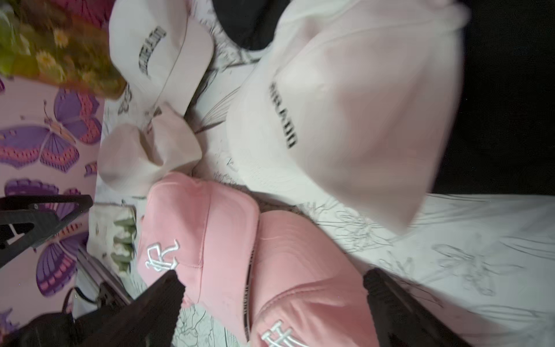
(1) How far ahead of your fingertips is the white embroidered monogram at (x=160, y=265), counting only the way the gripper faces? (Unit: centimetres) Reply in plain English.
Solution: In the pointing direction, the distance still to close between the jaws and the white embroidered monogram at (x=160, y=265) is 9 cm.
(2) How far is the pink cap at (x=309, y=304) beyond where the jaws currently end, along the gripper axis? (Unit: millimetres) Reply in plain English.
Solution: For the fingertips to be even with the pink cap at (x=309, y=304), the arm must advance 34 mm.
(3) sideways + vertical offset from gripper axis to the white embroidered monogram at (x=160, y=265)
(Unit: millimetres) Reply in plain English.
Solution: In the gripper frame, pointing the fingers straight at the white embroidered monogram at (x=160, y=265) calls for a shift of 133 mm left and 108 mm down.
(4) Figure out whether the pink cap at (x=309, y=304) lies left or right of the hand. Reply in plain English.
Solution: The pink cap at (x=309, y=304) lies to the gripper's right.
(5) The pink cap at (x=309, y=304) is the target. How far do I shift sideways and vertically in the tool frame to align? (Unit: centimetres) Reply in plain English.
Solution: In the gripper's own frame, pointing the fingers straight at the pink cap at (x=309, y=304) calls for a shift of 3 cm right and 7 cm down.
